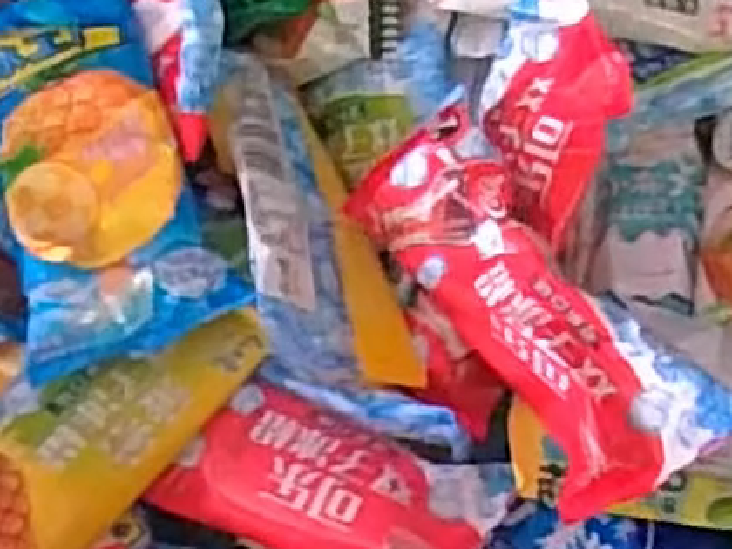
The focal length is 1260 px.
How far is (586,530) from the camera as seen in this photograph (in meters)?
0.487

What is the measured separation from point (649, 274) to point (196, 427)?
199 millimetres

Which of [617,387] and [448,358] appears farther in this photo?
[448,358]

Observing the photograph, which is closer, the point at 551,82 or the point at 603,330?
the point at 603,330

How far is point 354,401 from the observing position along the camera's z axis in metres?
0.498

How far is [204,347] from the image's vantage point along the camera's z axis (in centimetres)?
51.1

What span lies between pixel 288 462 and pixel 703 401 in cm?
15.9

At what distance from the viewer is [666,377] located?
0.457m

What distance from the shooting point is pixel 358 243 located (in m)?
0.541

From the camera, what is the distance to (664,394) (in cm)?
45.7

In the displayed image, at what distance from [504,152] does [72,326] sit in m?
0.191

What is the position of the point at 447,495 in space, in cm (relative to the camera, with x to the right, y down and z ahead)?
(3.2, 8.6, 49.0)

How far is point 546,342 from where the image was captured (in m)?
0.472

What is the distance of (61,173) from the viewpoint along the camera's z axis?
0.537 m

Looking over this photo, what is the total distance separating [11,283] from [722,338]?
29.4 cm

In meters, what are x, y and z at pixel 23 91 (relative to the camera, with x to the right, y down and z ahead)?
(-0.151, -0.081, 0.553)

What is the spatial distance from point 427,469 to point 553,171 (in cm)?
13.3

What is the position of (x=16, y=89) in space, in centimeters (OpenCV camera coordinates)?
(-15.4, -8.1, 55.4)

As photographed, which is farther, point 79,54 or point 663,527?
point 79,54

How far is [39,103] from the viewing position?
54.9 cm

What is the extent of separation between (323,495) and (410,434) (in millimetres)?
42
